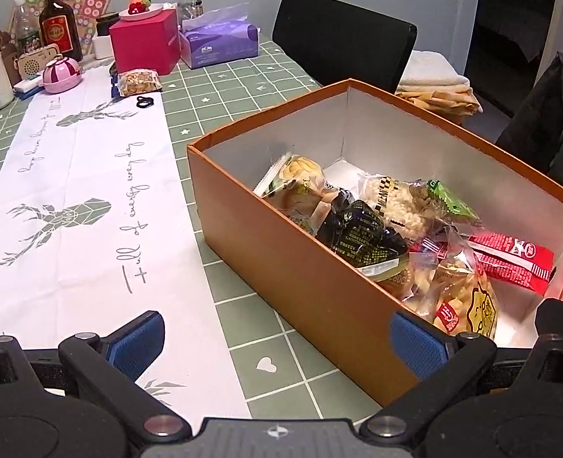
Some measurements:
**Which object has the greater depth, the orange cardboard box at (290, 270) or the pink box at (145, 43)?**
pink box

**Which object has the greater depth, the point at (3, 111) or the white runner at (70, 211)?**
point at (3, 111)

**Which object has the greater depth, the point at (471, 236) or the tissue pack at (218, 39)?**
tissue pack at (218, 39)

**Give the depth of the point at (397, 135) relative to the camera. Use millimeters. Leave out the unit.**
396

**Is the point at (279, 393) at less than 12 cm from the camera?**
Nope.

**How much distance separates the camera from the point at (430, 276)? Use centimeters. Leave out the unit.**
27.2

